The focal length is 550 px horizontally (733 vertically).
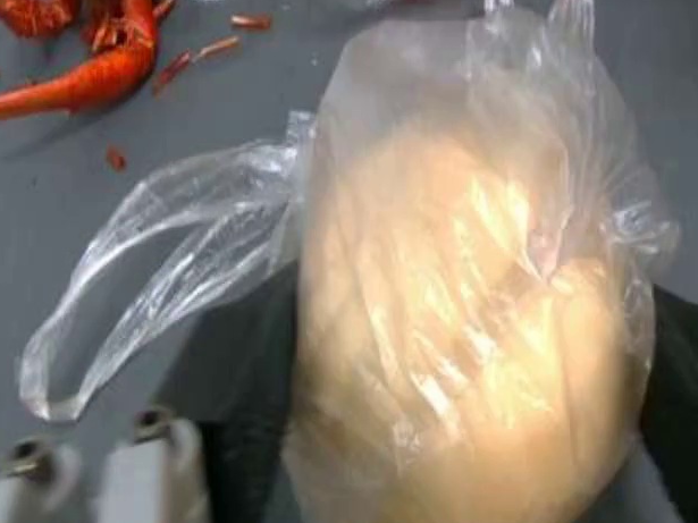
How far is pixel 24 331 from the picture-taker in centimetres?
15.6

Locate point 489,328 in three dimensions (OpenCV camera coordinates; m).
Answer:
(0.023, 0.008, 0.088)

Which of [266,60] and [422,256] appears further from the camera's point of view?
[266,60]

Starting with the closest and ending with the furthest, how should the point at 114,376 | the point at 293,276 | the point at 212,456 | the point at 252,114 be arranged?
the point at 212,456 < the point at 293,276 < the point at 114,376 < the point at 252,114

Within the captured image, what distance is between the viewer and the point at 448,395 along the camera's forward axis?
0.086 metres

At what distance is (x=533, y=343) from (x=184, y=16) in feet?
0.567

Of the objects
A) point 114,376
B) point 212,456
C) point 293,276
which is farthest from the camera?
point 114,376

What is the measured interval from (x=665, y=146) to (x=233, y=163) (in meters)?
0.132

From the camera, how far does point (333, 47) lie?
0.196 meters

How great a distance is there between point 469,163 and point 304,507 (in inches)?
2.25

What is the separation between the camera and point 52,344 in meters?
0.153

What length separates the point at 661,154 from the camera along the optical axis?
15.7cm

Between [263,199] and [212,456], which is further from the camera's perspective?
[263,199]

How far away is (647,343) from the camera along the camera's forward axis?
9.5 cm

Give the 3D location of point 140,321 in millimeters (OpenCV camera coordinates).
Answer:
(-54, 12, 152)

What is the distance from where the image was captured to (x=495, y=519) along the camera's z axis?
0.085 meters

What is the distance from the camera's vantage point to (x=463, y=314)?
0.089 meters

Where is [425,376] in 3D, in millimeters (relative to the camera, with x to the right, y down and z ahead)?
(12, 14, 88)

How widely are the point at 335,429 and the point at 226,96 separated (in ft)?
0.393

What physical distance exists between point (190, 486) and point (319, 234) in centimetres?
4.2

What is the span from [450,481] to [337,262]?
1.36 inches

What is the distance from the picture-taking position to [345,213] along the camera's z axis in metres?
0.103

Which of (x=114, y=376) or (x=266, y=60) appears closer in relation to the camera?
(x=114, y=376)
